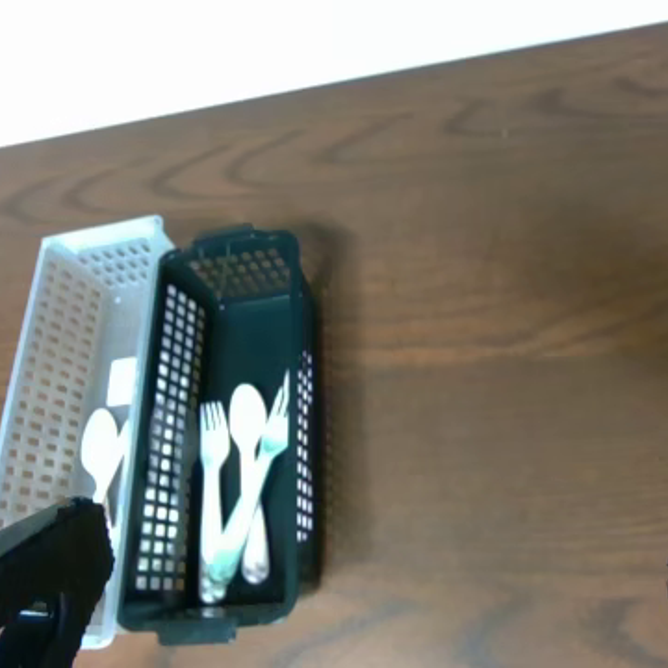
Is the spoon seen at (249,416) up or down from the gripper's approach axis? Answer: down
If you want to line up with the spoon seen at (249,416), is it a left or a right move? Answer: left
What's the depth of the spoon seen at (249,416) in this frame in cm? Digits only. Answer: 51.3
